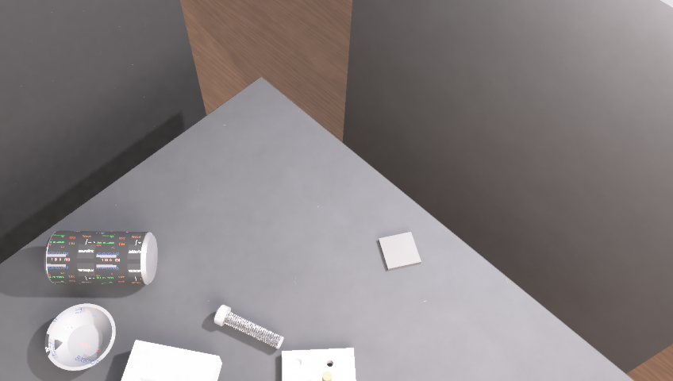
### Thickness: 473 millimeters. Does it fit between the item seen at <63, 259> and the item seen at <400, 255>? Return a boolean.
False

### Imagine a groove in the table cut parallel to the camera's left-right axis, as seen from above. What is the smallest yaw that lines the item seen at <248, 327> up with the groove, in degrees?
25°

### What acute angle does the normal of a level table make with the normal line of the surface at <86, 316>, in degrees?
44°

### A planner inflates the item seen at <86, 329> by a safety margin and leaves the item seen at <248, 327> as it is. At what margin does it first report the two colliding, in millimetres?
116 millimeters

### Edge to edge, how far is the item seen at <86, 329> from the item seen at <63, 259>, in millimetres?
25 millimeters

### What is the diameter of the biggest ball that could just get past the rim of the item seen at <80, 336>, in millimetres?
74 millimeters

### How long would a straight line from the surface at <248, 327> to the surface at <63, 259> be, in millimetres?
236 millimeters

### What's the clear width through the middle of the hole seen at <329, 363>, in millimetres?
8 millimeters

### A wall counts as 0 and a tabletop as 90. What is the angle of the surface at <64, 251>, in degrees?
78°

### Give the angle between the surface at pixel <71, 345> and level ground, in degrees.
1°

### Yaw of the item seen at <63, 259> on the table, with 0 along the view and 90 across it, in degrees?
87°

